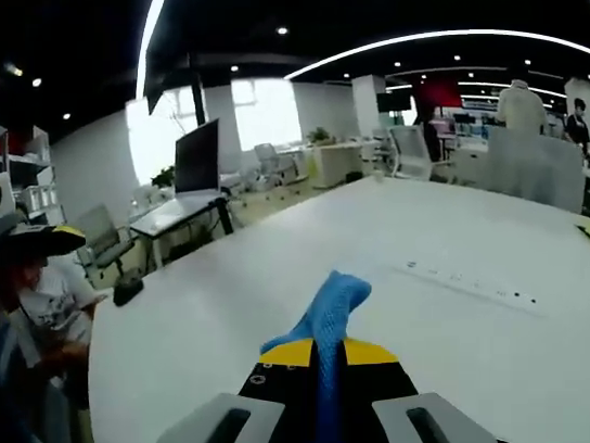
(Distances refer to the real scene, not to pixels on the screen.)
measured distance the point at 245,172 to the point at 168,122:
7 ft
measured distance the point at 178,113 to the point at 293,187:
9 ft
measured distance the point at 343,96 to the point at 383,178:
21 ft
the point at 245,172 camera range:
16 ft
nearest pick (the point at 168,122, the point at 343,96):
The point at 168,122
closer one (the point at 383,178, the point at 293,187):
The point at 383,178
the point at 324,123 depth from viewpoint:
19 ft
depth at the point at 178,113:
12 ft
